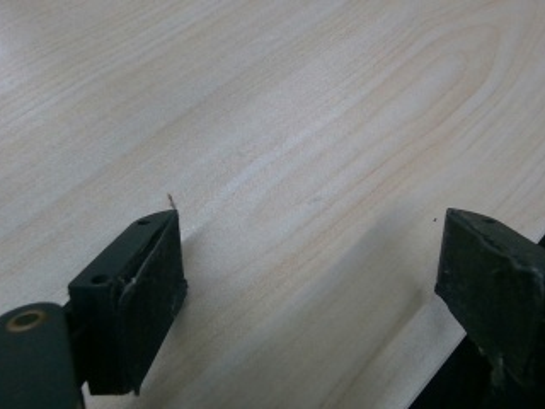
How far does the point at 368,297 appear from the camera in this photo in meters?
0.107

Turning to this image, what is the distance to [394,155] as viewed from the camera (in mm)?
124

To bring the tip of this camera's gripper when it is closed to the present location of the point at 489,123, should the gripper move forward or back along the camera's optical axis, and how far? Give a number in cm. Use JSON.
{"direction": "forward", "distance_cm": 1.9}

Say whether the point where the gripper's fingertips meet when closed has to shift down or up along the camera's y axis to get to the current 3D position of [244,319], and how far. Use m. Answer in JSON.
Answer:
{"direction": "down", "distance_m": 0.024}

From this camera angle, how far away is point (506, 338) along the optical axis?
0.222 feet

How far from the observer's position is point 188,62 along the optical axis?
0.434ft

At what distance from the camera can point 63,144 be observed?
118 mm

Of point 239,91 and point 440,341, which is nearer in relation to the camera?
point 440,341

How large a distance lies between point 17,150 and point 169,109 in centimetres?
4.8

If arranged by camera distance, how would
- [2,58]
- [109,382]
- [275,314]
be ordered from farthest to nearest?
[2,58], [275,314], [109,382]

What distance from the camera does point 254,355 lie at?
0.100 m

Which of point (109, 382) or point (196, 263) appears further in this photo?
point (196, 263)

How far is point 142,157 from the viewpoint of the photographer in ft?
0.388

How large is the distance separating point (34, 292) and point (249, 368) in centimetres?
6.2

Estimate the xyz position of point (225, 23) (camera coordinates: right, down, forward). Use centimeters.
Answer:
(-1.8, -6.9, 14.0)

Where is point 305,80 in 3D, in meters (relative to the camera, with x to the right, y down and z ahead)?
(0.012, -0.045, 0.133)

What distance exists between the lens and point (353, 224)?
4.53 inches

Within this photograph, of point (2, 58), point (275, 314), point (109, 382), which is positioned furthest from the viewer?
point (2, 58)

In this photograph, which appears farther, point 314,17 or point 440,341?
point 314,17

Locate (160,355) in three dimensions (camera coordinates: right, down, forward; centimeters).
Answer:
(-2.9, 4.0, 9.8)

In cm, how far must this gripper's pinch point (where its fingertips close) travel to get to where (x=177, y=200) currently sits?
4.3

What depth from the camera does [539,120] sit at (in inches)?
5.29

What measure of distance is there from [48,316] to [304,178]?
7.9 cm

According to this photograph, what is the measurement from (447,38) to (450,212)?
0.312 feet

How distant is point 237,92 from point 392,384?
0.103 metres

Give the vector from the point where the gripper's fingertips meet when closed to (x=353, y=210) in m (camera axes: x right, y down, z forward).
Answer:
(0.013, -0.006, 0.003)

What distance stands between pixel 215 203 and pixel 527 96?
0.125 meters
